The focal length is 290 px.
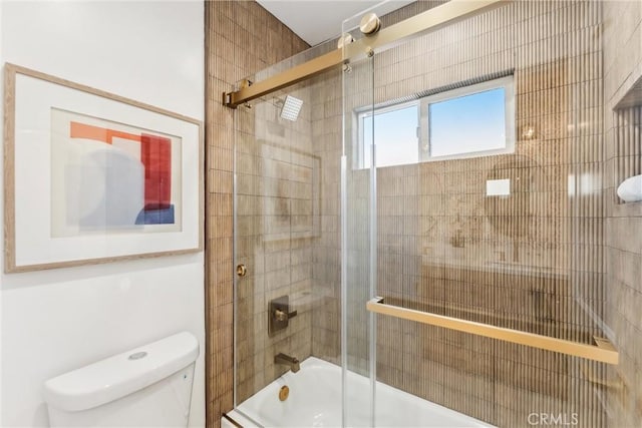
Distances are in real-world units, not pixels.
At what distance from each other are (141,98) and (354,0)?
4.02 ft

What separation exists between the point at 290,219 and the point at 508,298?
0.94 m

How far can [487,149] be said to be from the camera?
1086 millimetres

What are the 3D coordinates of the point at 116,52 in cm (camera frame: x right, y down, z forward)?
(-75, -59, 107)

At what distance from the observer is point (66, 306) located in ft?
3.12

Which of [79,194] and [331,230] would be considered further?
[331,230]

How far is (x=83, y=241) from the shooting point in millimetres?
976

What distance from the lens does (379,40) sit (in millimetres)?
1065

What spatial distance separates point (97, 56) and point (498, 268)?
1.62 meters

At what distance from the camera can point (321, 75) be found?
1.28 m

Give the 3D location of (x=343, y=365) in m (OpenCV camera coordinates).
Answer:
(0.10, 0.67, 1.29)

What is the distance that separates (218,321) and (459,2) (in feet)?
5.19

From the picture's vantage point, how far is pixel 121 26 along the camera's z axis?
1085 mm

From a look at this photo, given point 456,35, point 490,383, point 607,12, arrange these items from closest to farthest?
point 607,12, point 456,35, point 490,383

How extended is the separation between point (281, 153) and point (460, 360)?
1.25 meters

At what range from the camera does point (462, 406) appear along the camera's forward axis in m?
1.32

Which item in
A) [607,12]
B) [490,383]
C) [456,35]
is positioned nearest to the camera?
[607,12]

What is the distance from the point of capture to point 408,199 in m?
1.25

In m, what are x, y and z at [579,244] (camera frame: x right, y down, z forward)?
(0.79, 0.09, 0.90)

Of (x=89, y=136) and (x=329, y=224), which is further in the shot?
(x=329, y=224)

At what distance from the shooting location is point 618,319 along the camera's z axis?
791mm

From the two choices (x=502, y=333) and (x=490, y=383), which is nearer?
(x=502, y=333)

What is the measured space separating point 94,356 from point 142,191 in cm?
59
